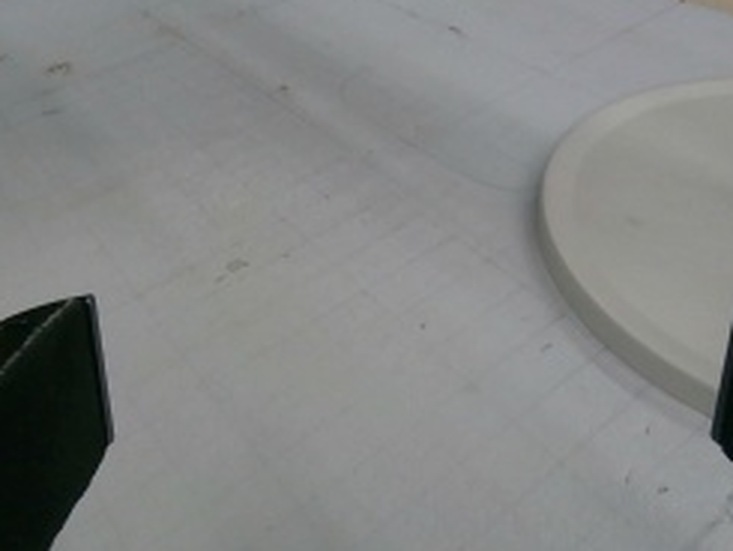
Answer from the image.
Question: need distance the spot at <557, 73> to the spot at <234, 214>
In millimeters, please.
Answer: 198mm

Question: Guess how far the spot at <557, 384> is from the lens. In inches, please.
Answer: 8.7in

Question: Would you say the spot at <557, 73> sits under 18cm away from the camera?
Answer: No

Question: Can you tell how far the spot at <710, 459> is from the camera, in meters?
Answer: 0.198m

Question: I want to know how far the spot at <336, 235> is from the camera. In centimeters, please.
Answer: 28.1cm

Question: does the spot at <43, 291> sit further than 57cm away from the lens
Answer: No

